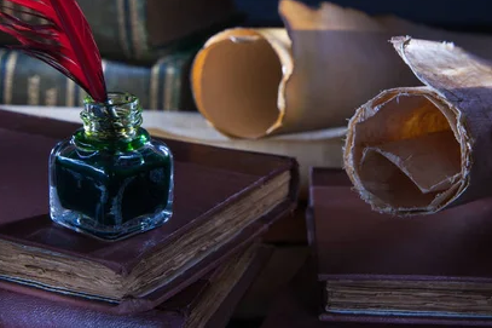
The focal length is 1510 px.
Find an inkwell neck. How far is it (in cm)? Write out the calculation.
Pixel: (111, 118)
Opposite edges: (82, 120), (140, 114)
Apparent span = √((140 − 82)² + (120 − 114)²) = 58 px
Real span ≈ 2.5 cm
Distance = focal length × real span ÷ apparent span = 1510 × 2.5 ÷ 58 = 65.1 cm
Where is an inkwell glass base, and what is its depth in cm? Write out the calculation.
Pixel: (111, 173)
Opposite edges: (106, 239), (116, 93)
Apparent span = √((116 − 106)² + (239 − 93)²) = 146 px
Real span ≈ 6.2 cm
Distance = focal length × real span ÷ apparent span = 1510 × 6.2 ÷ 146 = 64.1 cm
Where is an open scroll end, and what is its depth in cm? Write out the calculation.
Pixel: (404, 155)
Opposite edges: (372, 102), (436, 211)
Apparent span = √((436 − 372)² + (211 − 102)²) = 126 px
Real span ≈ 5.8 cm
Distance = focal length × real span ÷ apparent span = 1510 × 5.8 ÷ 126 = 69.5 cm
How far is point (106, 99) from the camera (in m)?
0.644
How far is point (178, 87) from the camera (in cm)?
90.5
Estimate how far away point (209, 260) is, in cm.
65.4
